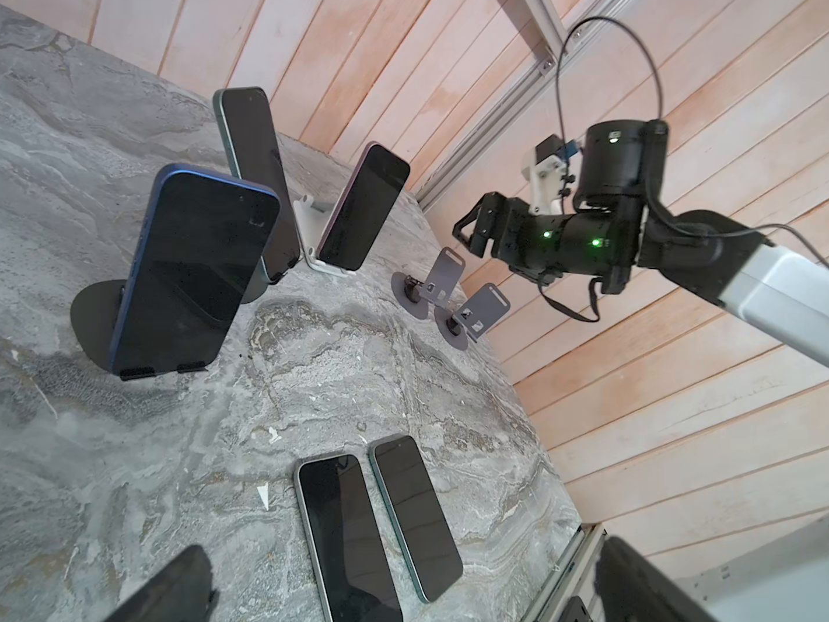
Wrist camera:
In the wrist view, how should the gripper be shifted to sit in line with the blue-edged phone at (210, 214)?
4.2 inches left, 1.9 inches up
